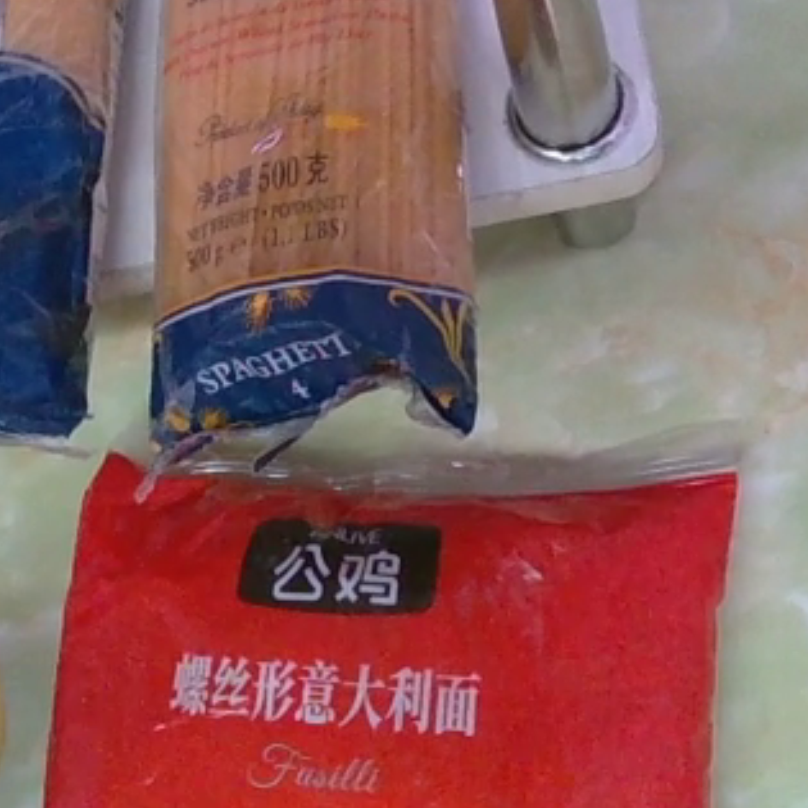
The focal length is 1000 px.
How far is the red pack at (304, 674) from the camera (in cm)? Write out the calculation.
Real span ≈ 16.3 cm
Endpoints: (60, 674), (716, 674)
Span in pixels = 716 - 60 = 656 px
Distance = focal length · real span / span in pixels = 1000 · 16.3 / 656 = 24.8 cm
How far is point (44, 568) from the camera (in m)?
0.306
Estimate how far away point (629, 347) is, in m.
0.287
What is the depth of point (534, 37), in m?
0.196
